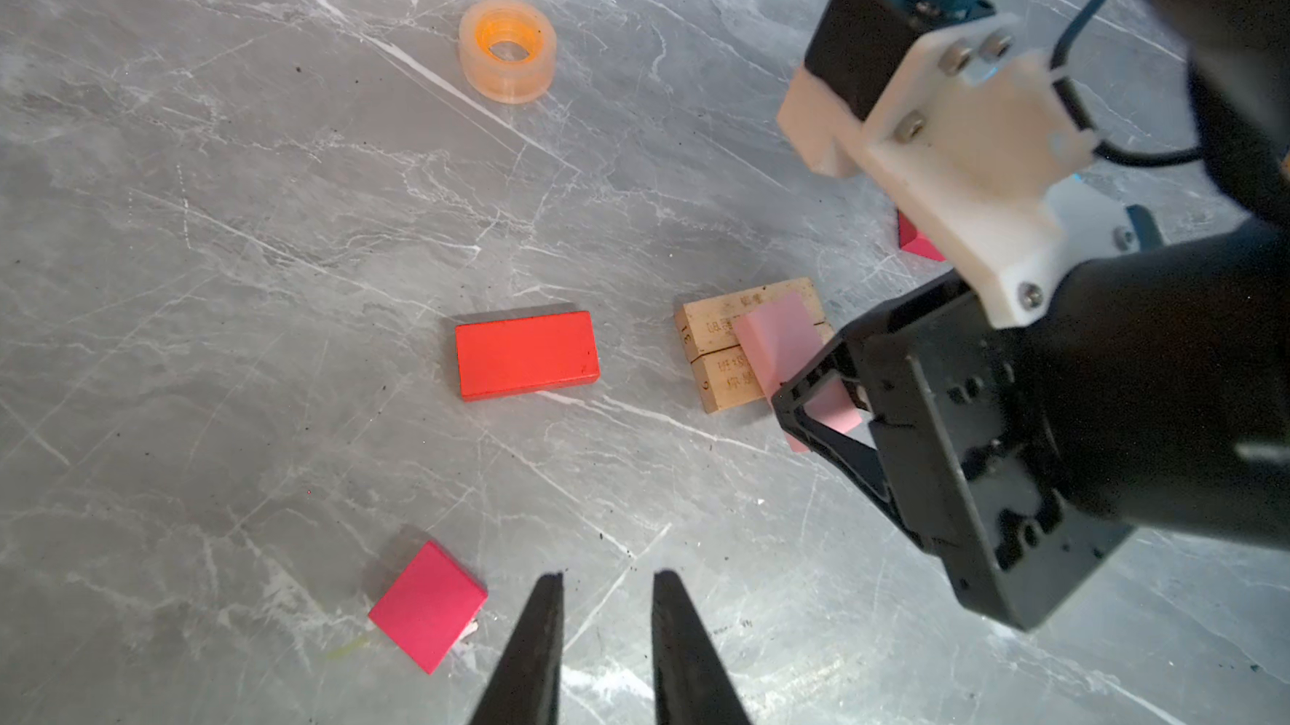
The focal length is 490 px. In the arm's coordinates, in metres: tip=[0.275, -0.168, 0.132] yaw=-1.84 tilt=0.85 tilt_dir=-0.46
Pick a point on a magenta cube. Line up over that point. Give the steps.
Magenta cube: at (427, 603)
Where the gripper would land: (542, 561)
Error right in the picture ≈ -0.042 m
Error up in the picture ≈ -0.012 m
Picture right, in the arm's axes = (cos(yaw), sin(yaw)) = (cos(-1.84), sin(-1.84)) = (-0.266, -0.964)
Picture up, in the arm's axes = (-sin(yaw), cos(yaw)) = (0.964, -0.266)
Move = error right × picture right + error up × picture up = -0.042 × (-0.266, -0.964) + (-0.012) × (0.964, -0.266) = (0.000, 0.044) m
Target = tip + move = (0.275, -0.168) + (0.000, 0.044) = (0.275, -0.124) m
Length of the move = √(0.000² + 0.044²) = 0.044 m
Lined up to begin with (within 0.02 m)? 0.044 ≥ 0.02, so no
